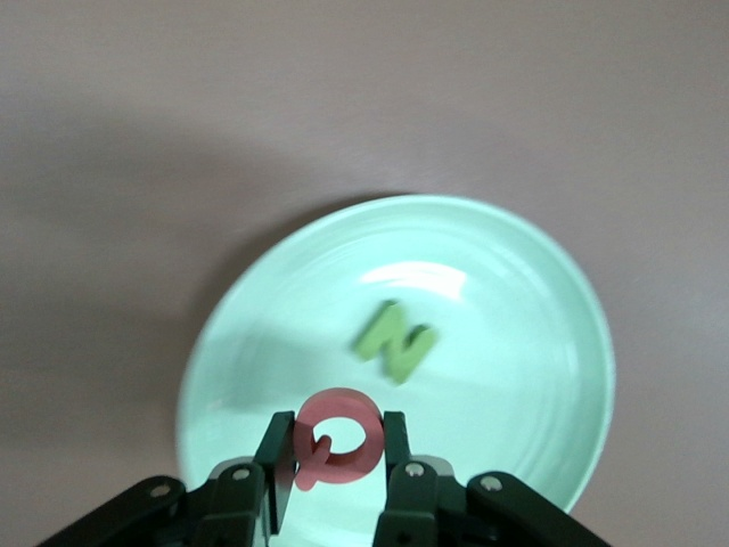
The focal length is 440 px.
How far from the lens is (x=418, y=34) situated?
0.192m

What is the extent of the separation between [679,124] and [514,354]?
14.8cm

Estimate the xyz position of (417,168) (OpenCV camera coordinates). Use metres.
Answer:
(0.023, -0.049, 0.201)

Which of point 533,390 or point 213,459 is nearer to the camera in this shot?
point 213,459

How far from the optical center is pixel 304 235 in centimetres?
17.0

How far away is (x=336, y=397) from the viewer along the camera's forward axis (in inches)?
5.87

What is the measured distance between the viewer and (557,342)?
21.6cm

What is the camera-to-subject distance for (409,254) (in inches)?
7.77

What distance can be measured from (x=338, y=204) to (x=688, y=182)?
18.9 centimetres

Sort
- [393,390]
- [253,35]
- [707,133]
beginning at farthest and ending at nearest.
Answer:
[707,133], [393,390], [253,35]

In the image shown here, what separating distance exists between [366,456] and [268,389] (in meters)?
0.064

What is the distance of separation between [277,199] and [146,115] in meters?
0.060

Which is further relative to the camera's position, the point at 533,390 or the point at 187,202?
the point at 533,390

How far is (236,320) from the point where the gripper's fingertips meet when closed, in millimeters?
60

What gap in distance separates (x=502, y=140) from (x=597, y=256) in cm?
8.0

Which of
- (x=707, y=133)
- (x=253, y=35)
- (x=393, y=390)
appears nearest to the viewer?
(x=253, y=35)

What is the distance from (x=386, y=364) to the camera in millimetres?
205

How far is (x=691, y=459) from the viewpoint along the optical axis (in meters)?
0.264

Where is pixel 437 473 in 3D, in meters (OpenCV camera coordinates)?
(0.019, 0.053, 0.117)

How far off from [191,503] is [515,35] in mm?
221

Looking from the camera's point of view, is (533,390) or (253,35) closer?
(253,35)

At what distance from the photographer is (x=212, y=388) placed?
0.593ft

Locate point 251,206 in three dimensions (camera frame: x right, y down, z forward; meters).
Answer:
(-0.050, -0.029, 0.188)

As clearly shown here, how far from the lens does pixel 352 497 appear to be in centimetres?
21.3

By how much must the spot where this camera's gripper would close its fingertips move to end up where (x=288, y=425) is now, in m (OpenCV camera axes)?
(-0.015, -0.010, -0.017)

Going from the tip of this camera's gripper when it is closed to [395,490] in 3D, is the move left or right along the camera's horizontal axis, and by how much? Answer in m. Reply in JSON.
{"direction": "right", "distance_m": 0.018}

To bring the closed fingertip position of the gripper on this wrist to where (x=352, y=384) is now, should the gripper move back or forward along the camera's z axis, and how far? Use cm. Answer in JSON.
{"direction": "forward", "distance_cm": 4.2}
